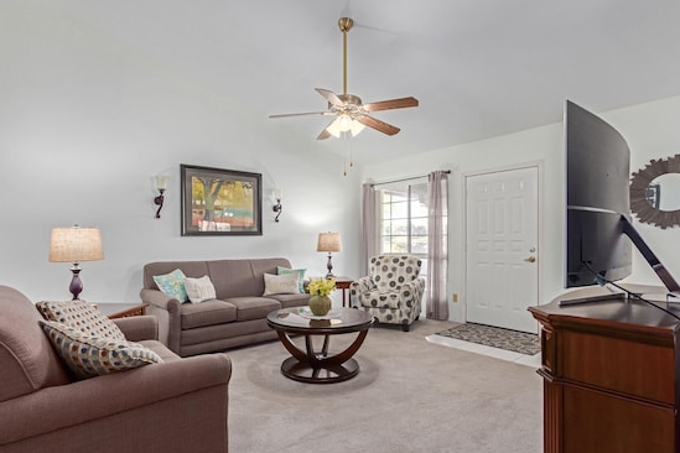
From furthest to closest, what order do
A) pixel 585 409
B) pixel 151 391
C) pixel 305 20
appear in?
1. pixel 305 20
2. pixel 151 391
3. pixel 585 409

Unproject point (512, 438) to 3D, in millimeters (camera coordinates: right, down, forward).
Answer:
(958, 1189, 2242)

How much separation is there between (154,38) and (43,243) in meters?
2.34

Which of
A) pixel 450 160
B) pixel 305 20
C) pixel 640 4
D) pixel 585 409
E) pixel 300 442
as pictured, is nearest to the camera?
pixel 585 409

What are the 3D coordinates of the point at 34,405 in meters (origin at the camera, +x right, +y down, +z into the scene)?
(-0.98, 0.57, 1.21)

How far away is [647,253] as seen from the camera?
1563 mm

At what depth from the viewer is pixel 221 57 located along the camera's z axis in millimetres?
4233

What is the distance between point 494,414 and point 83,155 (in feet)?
14.3

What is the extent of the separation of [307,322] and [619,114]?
11.7 ft

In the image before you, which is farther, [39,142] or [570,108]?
[39,142]

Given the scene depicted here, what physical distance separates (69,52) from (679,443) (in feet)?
16.9

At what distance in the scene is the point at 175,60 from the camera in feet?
14.4

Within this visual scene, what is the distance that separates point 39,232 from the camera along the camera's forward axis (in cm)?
372

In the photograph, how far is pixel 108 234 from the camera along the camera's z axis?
4.10 meters

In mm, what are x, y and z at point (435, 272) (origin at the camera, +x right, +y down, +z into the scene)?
(1288, 637, 5477)

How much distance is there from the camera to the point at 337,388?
2.95 meters

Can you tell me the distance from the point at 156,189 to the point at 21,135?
4.26ft

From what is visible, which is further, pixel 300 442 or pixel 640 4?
pixel 640 4

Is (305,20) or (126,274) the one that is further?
(126,274)

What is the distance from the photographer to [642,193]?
3.80 m

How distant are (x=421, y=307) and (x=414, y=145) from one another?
2.26 m

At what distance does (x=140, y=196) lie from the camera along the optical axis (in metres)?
4.33

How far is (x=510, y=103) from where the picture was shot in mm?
4220
